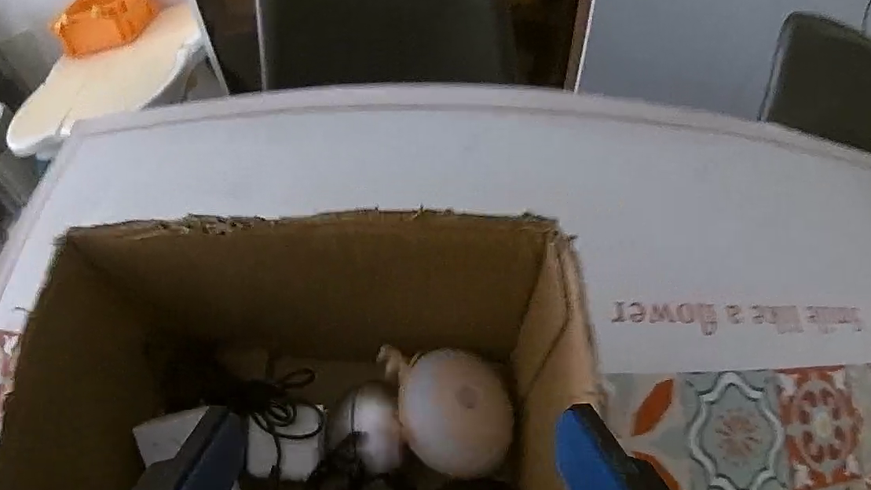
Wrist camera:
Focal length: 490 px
To put the pink round toy where the open cardboard box at 298,278 is, should it go right or left in the photo?

left

Can you confirm whether the pink round toy is narrower than 3.3 cm? (yes/no)

no

Starting at the open cardboard box at 298,278 in the picture, would you move down or up to reach the pink round toy?

down

The open cardboard box at 298,278 stays where it is. Does the silver ball need to move up or down in the image to get there?

up

